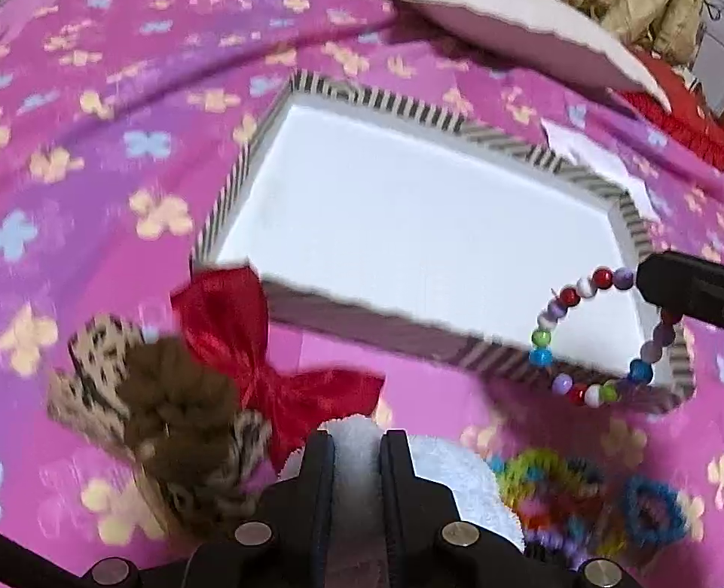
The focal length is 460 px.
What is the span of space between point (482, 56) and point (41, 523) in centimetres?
70.5

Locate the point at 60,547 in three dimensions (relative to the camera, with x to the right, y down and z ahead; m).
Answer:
(-0.135, 0.110, 0.151)

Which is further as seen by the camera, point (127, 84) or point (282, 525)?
point (127, 84)

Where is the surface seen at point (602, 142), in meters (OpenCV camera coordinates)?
(0.322, -0.209, 0.542)

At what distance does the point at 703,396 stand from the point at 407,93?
407 millimetres

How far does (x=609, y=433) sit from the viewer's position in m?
0.262

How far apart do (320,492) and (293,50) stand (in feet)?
1.587

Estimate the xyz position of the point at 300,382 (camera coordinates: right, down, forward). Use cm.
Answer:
(-2.8, 4.1, 21.1)

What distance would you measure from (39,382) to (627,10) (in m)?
1.239

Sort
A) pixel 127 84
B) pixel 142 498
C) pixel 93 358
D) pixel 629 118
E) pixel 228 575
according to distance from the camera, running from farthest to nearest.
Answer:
pixel 629 118
pixel 127 84
pixel 93 358
pixel 142 498
pixel 228 575

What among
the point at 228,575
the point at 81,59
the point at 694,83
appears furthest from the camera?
the point at 694,83

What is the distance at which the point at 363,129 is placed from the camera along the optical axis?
0.384 metres

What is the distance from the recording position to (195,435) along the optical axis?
0.538 ft

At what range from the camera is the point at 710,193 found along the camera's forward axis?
58.7 cm

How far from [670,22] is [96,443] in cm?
131.7

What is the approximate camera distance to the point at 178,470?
0.166 m

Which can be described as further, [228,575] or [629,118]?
[629,118]

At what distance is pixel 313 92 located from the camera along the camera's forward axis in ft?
1.223

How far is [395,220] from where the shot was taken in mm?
323

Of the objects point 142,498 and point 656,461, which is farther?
point 656,461

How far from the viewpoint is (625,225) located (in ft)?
1.261

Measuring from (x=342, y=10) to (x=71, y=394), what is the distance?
2.020 ft

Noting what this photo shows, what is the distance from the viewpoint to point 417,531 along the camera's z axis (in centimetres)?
7.8
